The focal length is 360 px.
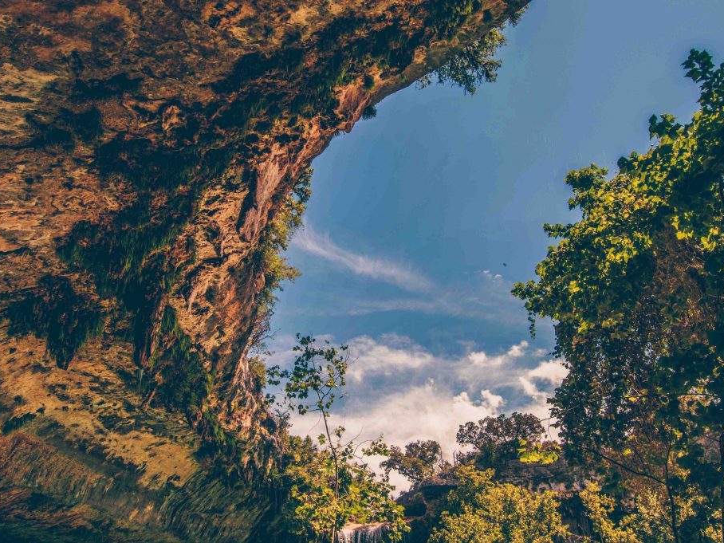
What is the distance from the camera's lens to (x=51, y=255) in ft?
31.0

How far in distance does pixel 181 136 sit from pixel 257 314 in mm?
8724

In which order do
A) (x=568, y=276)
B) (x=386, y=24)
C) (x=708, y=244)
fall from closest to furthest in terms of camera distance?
(x=708, y=244), (x=568, y=276), (x=386, y=24)

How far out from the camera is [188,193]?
10.3 metres

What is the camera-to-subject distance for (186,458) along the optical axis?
12.9m

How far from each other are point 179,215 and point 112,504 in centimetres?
1013

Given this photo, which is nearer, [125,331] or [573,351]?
[125,331]

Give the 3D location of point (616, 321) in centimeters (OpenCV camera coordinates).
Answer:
(617, 121, 879)

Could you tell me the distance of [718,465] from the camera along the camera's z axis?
10.5ft

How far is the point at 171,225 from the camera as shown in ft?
34.3

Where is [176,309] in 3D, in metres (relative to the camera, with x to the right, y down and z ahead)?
(-5.86, 1.20, 11.28)

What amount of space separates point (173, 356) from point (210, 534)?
8.16 m

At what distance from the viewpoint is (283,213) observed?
61.0ft

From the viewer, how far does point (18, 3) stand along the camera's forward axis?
6410mm

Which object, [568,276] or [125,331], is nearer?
[568,276]

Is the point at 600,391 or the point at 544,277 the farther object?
the point at 600,391

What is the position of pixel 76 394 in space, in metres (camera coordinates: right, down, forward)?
(-8.43, 3.61, 10.51)

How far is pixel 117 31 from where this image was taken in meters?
7.57

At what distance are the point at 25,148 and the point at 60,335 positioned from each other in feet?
16.3

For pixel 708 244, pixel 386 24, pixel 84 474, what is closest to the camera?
pixel 708 244

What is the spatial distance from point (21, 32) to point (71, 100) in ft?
4.89

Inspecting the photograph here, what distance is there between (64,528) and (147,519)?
2893 millimetres

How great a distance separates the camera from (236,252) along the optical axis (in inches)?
495
